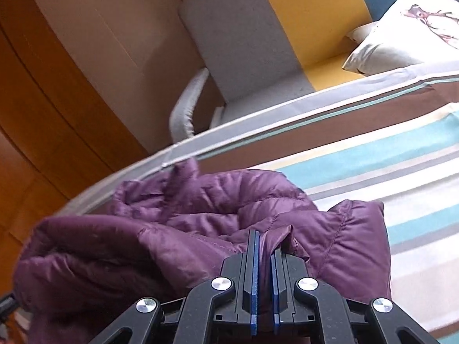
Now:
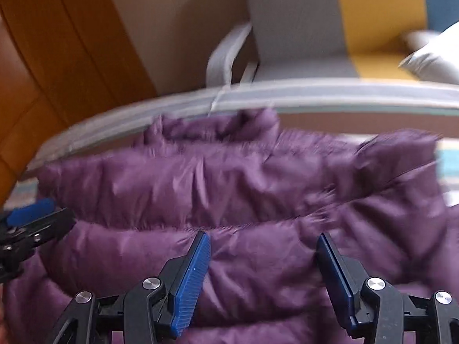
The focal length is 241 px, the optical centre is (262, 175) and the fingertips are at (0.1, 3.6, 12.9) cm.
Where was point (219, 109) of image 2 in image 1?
[169, 164]
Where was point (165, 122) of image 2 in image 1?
[127, 188]
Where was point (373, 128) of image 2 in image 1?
[286, 147]
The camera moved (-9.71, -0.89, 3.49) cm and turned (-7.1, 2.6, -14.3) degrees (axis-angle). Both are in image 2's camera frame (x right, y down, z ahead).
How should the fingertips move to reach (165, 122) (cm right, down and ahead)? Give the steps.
In image 1: (127, 188)
Lens distortion: too large to triangulate
Estimated depth ≈ 28.2 cm
Right of the camera ≈ -12.3 cm
Down from the camera ≈ -6.7 cm
From the fingertips = (right, down, depth) - fingertips = (-12.3, -6.7, 28.2) - (0.1, 3.6, 12.9) = (-12.4, -10.3, 15.3) cm
If I closed now, would that point be between the fingertips? no
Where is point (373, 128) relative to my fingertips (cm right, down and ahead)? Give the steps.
In image 1: (286, 147)
Lens distortion: too large to triangulate
Estimated depth ≈ 25.1 cm
Right of the camera ≈ 12.7 cm
Down from the camera ≈ -5.5 cm
From the fingertips = (right, down, depth) - fingertips = (12.7, -5.5, 25.1) - (0.1, 3.6, 12.9) = (12.6, -9.1, 12.2) cm
If I closed now, would that point be between the fingertips? no
